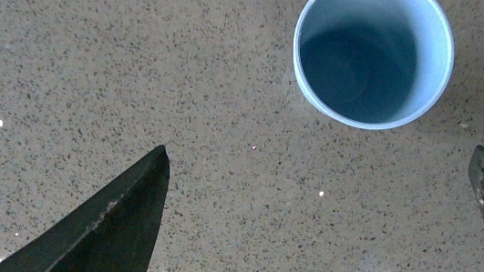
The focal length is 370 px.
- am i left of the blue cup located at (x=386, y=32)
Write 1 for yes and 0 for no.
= 1
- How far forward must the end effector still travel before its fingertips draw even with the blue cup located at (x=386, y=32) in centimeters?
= 13.6
